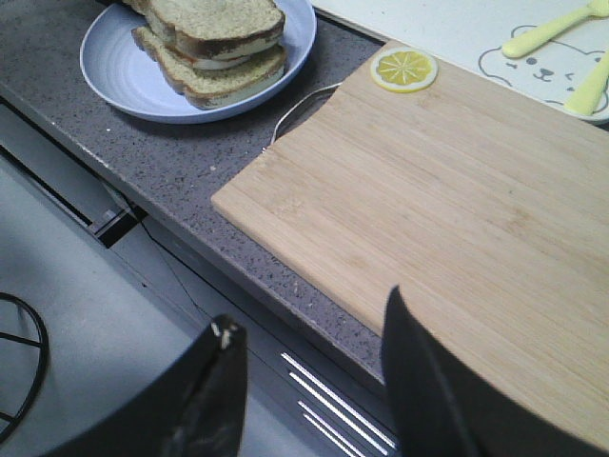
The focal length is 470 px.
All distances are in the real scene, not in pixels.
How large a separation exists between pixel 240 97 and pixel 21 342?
1.10 m

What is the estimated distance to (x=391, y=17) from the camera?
487 millimetres

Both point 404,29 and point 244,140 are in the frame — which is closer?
point 244,140

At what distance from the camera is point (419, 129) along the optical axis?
0.38 meters

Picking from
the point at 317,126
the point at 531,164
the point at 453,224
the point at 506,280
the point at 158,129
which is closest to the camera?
the point at 506,280

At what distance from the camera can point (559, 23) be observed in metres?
0.45

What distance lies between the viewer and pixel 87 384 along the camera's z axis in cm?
114.2

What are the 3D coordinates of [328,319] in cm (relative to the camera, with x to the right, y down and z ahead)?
(1.8, 6.7, 31.0)

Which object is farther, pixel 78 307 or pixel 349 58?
pixel 78 307

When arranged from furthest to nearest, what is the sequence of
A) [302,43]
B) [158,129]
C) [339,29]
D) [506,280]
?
[339,29] > [302,43] > [158,129] > [506,280]

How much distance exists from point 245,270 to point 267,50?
0.21 meters

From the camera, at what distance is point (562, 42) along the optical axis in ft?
1.46

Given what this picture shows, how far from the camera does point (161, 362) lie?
1153 millimetres

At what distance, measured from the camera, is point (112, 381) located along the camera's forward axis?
1.14m

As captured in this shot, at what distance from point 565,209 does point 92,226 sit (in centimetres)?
56.7

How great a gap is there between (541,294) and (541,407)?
6.8 centimetres

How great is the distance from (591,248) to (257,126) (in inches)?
10.72

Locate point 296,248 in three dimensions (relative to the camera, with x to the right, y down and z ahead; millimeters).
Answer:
(-4, 21, 325)

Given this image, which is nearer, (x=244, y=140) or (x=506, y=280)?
(x=506, y=280)

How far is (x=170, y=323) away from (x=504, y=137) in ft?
3.36

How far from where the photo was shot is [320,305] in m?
0.32

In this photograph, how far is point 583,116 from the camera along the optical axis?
0.38m

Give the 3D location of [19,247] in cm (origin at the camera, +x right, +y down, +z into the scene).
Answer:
(-81.6, 8.6, 136.9)
